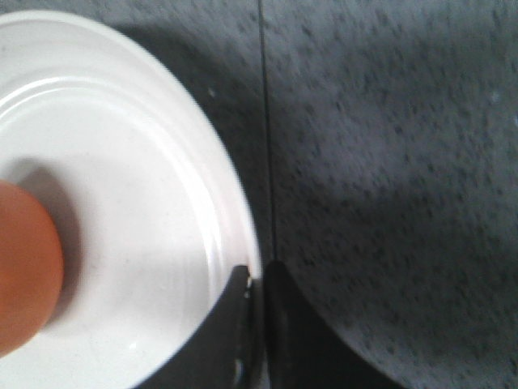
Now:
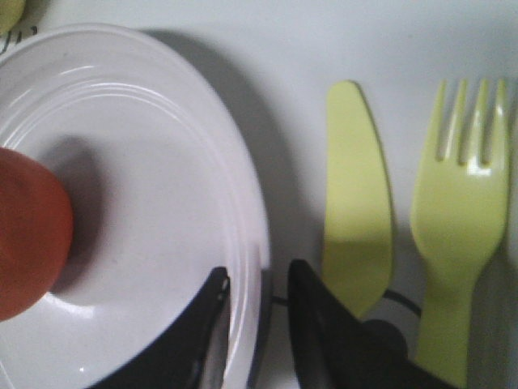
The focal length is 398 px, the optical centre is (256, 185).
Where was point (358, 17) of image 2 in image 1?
out of view
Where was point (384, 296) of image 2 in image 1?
out of view
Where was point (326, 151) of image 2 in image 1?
out of view
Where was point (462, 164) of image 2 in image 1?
out of view
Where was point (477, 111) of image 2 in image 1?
out of view
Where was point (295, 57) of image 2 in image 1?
out of view
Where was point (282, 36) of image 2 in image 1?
out of view
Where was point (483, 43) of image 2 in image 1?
out of view
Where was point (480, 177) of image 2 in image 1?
out of view
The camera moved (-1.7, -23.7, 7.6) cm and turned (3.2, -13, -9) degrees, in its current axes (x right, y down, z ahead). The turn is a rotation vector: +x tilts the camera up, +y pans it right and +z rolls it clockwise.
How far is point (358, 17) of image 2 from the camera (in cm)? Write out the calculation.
Same point in image 1: out of view, so can't triangulate
Depth by eye ≈ 14.3 cm
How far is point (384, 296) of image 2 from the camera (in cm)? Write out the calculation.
Same point in image 1: out of view, so can't triangulate
Depth by eye ≈ 12.6 cm
